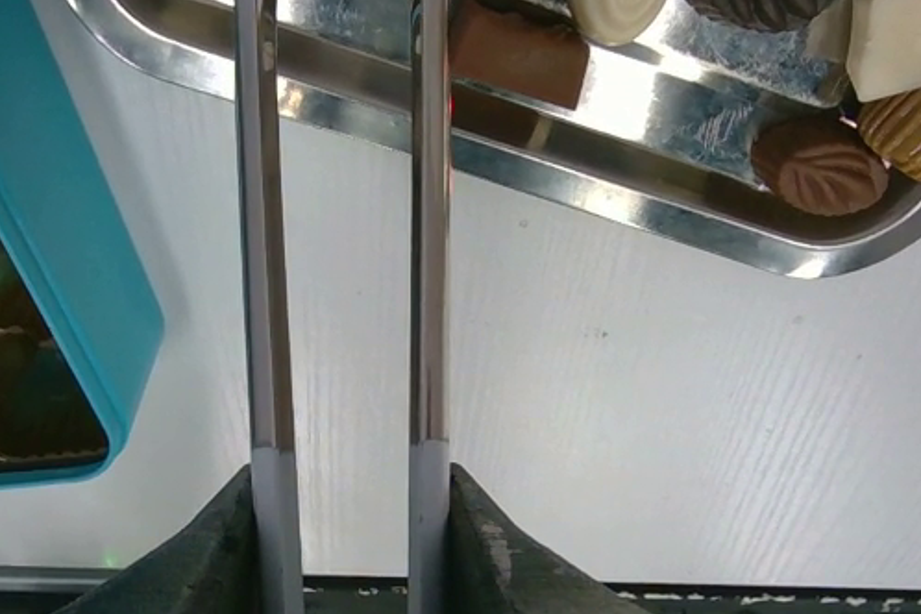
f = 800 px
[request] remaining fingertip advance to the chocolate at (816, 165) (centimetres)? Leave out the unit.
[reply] 10.0
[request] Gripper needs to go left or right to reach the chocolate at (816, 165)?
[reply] right
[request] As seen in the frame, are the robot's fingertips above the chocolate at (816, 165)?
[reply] no
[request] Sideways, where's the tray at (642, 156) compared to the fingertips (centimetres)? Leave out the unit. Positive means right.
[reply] 8.3
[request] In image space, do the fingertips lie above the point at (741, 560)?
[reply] yes
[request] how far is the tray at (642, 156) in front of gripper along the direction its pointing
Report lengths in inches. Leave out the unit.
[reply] 4.5
